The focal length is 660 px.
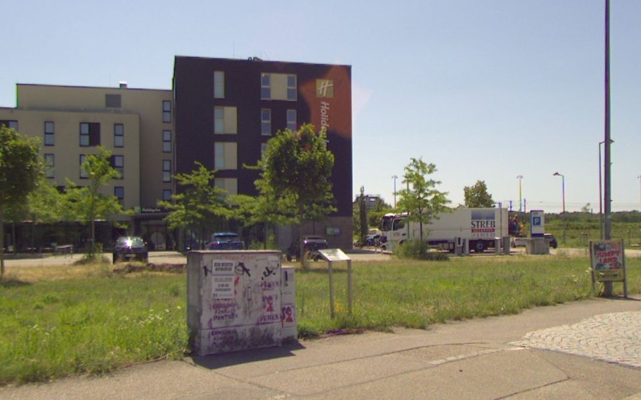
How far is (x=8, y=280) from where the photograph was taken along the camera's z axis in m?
19.8

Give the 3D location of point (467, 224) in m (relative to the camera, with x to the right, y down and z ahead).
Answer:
(11.02, 1.79, 49.57)

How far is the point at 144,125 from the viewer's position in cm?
6754

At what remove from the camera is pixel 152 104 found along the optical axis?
6787 cm

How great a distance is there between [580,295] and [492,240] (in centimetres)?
3750

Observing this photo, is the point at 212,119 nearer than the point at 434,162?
No

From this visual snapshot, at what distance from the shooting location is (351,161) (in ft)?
195

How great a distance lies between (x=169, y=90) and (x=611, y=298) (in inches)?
2376

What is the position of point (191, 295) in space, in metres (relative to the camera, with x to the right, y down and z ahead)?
(-1.46, 1.03, 7.32)

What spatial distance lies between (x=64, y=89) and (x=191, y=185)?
66.1 feet

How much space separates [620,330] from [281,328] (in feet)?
16.6

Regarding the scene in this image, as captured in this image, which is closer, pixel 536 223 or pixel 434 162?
pixel 434 162

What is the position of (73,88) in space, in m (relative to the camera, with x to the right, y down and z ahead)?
(-24.76, -10.80, 66.08)

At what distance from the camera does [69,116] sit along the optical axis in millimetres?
62966

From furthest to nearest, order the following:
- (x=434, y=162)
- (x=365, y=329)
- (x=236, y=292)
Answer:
(x=434, y=162) → (x=365, y=329) → (x=236, y=292)

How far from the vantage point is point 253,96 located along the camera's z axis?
57.5 m

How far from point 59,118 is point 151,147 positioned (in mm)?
9304

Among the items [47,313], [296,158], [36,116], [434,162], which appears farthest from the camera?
[36,116]

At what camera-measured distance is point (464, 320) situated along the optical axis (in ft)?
33.7

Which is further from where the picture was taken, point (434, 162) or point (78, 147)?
point (78, 147)

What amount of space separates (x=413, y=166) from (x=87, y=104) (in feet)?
133

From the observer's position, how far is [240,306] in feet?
24.6

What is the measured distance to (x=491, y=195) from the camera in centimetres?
5758
